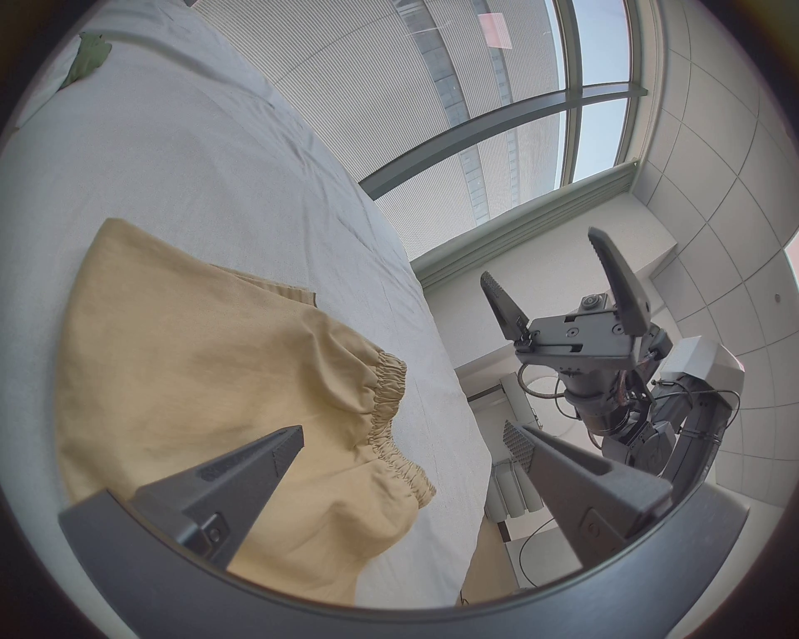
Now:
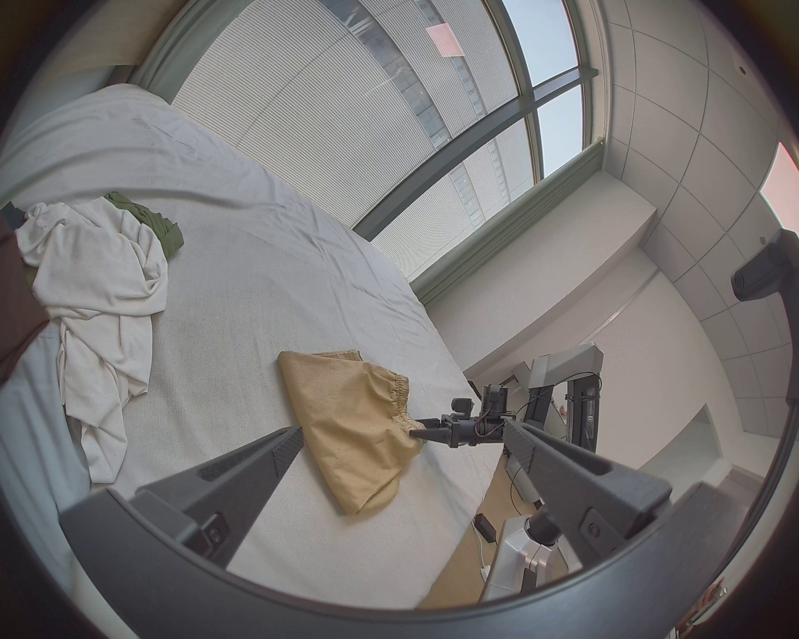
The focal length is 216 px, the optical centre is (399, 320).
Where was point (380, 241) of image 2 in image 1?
[385, 204]
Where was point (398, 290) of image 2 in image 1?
[397, 257]
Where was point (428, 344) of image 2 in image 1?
[424, 328]
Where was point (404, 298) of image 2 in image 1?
[402, 268]
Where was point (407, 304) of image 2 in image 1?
[405, 275]
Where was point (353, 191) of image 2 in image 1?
[365, 138]
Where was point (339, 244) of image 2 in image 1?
[334, 177]
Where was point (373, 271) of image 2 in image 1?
[371, 224]
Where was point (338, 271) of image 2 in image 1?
[322, 194]
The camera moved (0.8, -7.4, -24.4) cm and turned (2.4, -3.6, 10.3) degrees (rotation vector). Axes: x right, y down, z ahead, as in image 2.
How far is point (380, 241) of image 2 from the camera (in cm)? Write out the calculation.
In image 1: (385, 204)
Lens distortion: too large to triangulate
Depth ≈ 154.7 cm
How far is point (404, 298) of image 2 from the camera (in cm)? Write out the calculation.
In image 1: (402, 268)
Lens distortion: small
Without the rotation = (402, 268) rotated by (-2.4, 3.6, -10.3) degrees = (407, 276)
Parallax in y = 276 - 298 = -22 px
Pixels from centre = 276 - 320 = -44 px
Depth = (focal length × move down - pixels from centre × move ahead) / parallax = (216 × (-7.4) - (-44) × (-24.4)) / (-22) = (-1598.4 - 1073.6) / (-22) = -2672 / (-22) = 121.5 cm
